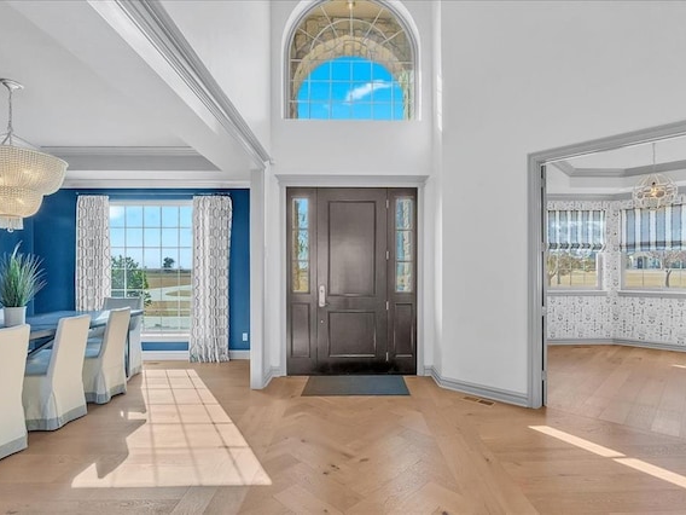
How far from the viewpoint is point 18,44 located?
3033 mm

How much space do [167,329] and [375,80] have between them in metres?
4.57

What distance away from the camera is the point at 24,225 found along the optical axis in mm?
5959

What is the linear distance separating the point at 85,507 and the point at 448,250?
3.64 m

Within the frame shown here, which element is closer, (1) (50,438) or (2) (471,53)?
(1) (50,438)

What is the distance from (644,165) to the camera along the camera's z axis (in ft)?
20.4

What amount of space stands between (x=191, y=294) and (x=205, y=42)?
402 centimetres

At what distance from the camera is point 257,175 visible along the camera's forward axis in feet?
15.4

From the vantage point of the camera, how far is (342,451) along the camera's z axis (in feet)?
9.95

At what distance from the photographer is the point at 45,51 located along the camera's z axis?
3121mm

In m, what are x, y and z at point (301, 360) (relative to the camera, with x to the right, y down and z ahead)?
(-0.51, 1.27, 5.16)

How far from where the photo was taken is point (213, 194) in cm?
606

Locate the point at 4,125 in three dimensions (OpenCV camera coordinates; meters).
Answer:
(-3.66, -1.43, 4.66)

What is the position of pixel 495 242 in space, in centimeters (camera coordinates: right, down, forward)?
(154, -15, 413)

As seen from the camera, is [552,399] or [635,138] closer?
[635,138]

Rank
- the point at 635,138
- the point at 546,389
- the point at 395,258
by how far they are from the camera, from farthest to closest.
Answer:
the point at 395,258, the point at 546,389, the point at 635,138

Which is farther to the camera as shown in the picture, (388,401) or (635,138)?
(388,401)

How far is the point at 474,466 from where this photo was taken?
2765 mm

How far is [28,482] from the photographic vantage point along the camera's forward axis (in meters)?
2.69

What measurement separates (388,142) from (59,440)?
4.30 metres

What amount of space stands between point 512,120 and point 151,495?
13.8ft

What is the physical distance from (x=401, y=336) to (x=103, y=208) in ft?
14.8

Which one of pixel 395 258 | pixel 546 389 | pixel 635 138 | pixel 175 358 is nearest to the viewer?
pixel 635 138
